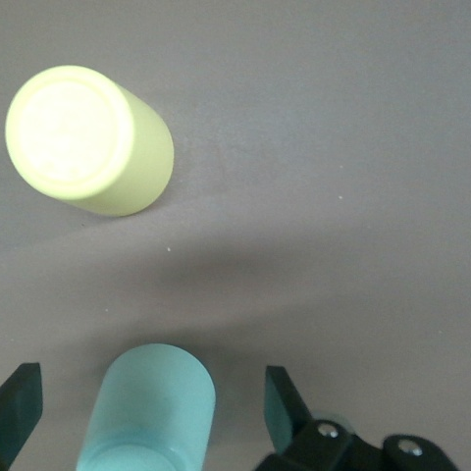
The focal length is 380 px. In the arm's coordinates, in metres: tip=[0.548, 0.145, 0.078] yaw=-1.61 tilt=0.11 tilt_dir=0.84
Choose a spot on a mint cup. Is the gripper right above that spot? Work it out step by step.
Mint cup: at (155, 407)
Going straight down, the gripper lands at: (174, 322)
Error right in the picture ≈ -0.004 m
Error up in the picture ≈ -0.025 m
Picture right, in the arm's axes = (cos(yaw), sin(yaw)) = (cos(-1.61), sin(-1.61)) = (-0.039, -0.999)
Picture up, in the arm's axes = (-sin(yaw), cos(yaw)) = (0.999, -0.039)
Move = error right * picture right + error up * picture up = -0.004 * (-0.039, -0.999) + (-0.025) * (0.999, -0.039) = (-0.025, 0.005) m
Target = tip + move = (0.548, 0.145) + (-0.025, 0.005) = (0.523, 0.150) m
Length of the move = sqrt((-0.025)^2 + 0.005^2) = 0.025 m
Lined up (within 0.02 m)? 0.025 >= 0.02, so no
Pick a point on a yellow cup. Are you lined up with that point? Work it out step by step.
Yellow cup: at (86, 137)
Going straight down, the gripper lands at: (174, 322)
Error right in the picture ≈ -0.028 m
Error up in the picture ≈ 0.102 m
Picture right, in the arm's axes = (cos(yaw), sin(yaw)) = (cos(-1.61), sin(-1.61)) = (-0.039, -0.999)
Picture up, in the arm's axes = (-sin(yaw), cos(yaw)) = (0.999, -0.039)
Move = error right * picture right + error up * picture up = -0.028 * (-0.039, -0.999) + 0.102 * (0.999, -0.039) = (0.103, 0.024) m
Target = tip + move = (0.548, 0.145) + (0.103, 0.024) = (0.651, 0.169) m
Length of the move = sqrt(0.103^2 + 0.024^2) = 0.106 m
Lined up (within 0.02 m)? 0.106 >= 0.02, so no
